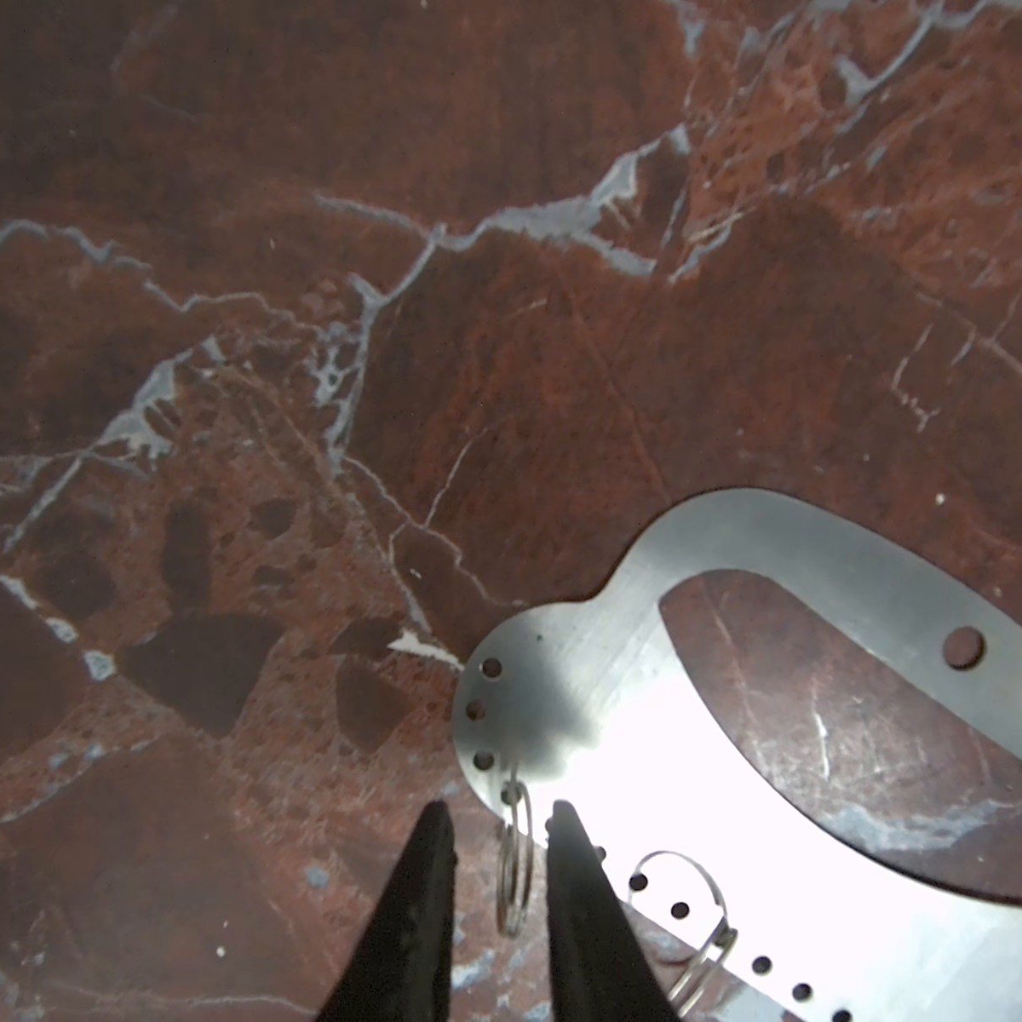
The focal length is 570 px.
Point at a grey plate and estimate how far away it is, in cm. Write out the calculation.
Position in the image: (606, 732)
Opposite edges: (736, 927), (962, 586)
Apparent size = √((962 - 736)² + (927 - 586)²) = 409 px
Physical size ≈ 7.7 cm
Depth = focal length × physical size / apparent size = 570 × 7.7 / 409 = 10.7 cm
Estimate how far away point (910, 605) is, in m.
0.11
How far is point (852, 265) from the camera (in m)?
0.10
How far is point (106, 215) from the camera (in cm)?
10.3
